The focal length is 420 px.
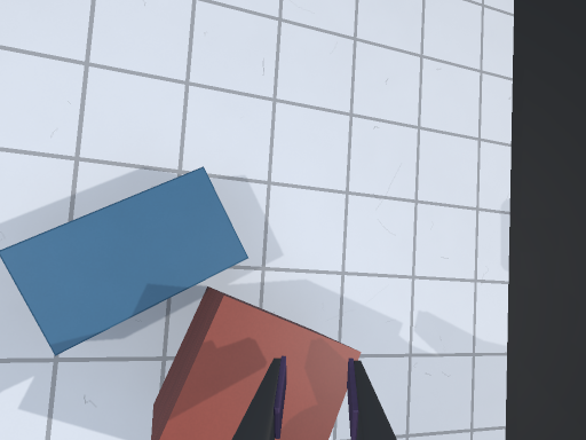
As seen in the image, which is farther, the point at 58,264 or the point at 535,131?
the point at 535,131

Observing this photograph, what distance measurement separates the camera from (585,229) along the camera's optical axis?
3.716ft

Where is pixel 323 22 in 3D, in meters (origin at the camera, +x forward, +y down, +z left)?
(0.237, -0.110, -0.017)

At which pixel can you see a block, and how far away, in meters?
(231, 384), 0.147 meters

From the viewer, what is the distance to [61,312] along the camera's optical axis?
161 millimetres

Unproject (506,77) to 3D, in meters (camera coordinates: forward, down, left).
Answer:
(0.273, -0.093, -0.140)

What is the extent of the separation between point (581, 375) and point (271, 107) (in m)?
1.26

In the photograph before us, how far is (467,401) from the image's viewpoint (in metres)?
0.24

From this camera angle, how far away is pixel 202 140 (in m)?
0.21

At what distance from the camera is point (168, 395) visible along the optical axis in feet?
0.53

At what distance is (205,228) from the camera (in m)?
0.18

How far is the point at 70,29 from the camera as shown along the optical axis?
0.20 metres

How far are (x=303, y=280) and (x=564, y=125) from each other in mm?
1223

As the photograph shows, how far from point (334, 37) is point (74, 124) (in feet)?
0.47

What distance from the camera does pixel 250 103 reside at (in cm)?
22.1

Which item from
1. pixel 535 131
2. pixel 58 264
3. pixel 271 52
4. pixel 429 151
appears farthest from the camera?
pixel 535 131

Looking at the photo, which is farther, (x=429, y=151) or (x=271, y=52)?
(x=429, y=151)

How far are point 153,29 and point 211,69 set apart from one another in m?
0.03
